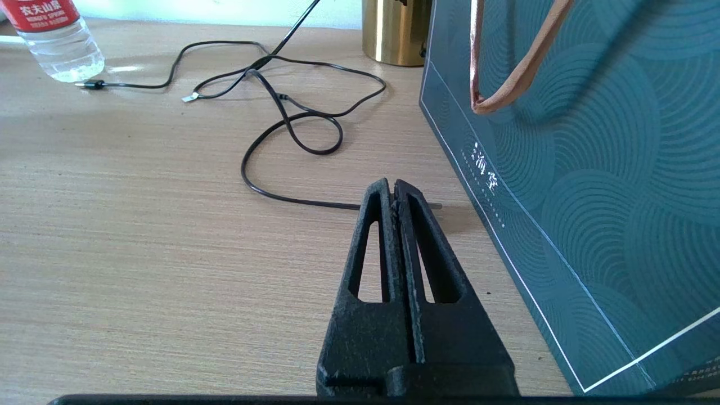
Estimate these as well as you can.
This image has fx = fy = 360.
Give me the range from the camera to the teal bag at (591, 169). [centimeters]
The depth is 17.6cm.
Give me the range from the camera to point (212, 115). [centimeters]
The depth is 39.9cm.
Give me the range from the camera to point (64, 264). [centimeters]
The depth is 27.1cm.
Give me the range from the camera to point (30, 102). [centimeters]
The depth is 42.0cm.
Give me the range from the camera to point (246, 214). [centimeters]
The depth is 30.3cm.
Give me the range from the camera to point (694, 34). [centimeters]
The depth is 12.3cm.
